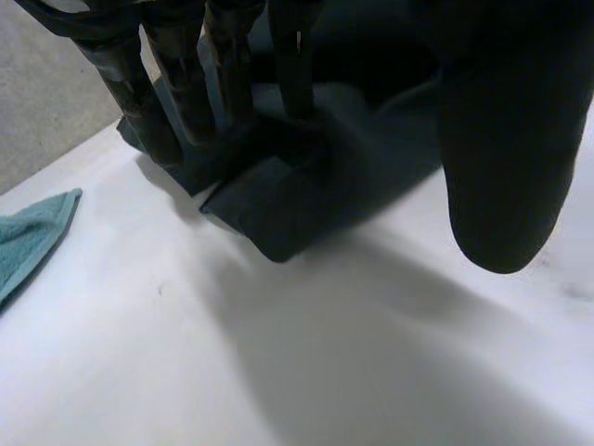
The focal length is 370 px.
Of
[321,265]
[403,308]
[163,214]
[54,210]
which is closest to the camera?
[403,308]

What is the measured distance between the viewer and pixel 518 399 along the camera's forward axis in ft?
0.349

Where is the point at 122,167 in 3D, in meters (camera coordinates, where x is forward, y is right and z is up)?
(0.405, -0.195, 0.065)

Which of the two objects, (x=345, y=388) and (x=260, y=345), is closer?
(x=345, y=388)

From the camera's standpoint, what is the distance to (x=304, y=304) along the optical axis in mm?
162

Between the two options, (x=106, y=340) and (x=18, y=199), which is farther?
(x=18, y=199)

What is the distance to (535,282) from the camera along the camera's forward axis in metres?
0.128

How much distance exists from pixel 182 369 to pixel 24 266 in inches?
7.91

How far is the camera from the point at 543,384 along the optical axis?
107 mm

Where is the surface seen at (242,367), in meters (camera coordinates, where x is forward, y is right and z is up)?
(0.150, -0.023, -0.058)

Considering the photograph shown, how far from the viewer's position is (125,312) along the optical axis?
208 millimetres

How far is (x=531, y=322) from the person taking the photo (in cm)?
12.0

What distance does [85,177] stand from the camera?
1.457ft

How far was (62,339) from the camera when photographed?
0.701 feet

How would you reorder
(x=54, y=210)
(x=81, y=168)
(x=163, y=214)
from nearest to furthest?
(x=163, y=214), (x=54, y=210), (x=81, y=168)

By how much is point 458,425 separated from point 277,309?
84 mm

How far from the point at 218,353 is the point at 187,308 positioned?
0.039m

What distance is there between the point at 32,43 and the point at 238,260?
56.9 cm

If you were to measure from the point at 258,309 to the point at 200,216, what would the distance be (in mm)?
108

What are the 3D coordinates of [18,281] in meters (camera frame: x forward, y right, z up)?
(0.273, -0.211, -0.041)

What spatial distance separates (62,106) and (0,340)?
47.1 cm

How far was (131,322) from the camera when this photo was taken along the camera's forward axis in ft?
0.657

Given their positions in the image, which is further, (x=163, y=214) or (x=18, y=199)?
(x=18, y=199)
